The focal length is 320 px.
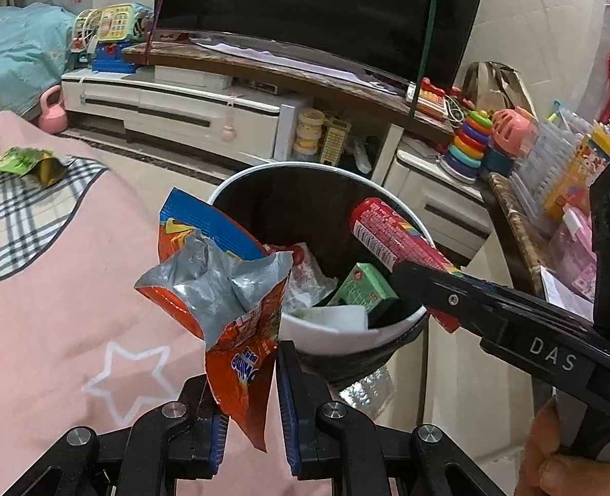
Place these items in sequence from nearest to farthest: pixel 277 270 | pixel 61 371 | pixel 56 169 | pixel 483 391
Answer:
pixel 277 270 < pixel 61 371 < pixel 56 169 < pixel 483 391

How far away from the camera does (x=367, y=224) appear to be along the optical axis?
0.18 metres

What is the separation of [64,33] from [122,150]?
784mm

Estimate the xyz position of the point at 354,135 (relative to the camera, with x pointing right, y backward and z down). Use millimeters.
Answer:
(211, -1230, -455)

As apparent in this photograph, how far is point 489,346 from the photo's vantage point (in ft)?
0.33

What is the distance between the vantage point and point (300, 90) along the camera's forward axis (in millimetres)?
942

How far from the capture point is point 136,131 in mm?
1163

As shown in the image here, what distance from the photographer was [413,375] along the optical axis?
0.73 meters

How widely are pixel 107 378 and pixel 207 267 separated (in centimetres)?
12.7

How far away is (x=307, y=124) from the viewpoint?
1.03 m

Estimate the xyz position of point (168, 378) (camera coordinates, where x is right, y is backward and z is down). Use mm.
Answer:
(-78, -162, 76)

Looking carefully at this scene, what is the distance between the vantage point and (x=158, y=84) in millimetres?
1013

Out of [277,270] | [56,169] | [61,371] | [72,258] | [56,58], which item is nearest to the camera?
[277,270]

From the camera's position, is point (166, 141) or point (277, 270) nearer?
point (277, 270)

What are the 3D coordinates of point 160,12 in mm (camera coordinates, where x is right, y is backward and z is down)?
(-548, -968, -1024)

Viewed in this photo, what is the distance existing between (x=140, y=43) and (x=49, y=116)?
62.7 cm

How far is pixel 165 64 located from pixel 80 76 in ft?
1.77

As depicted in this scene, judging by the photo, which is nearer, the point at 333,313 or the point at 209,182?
the point at 333,313

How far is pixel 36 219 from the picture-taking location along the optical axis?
0.709ft

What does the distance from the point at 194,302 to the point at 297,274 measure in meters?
0.28

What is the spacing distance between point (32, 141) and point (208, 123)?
808 millimetres

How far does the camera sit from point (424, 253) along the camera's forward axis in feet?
0.53

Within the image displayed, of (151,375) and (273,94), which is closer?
(151,375)
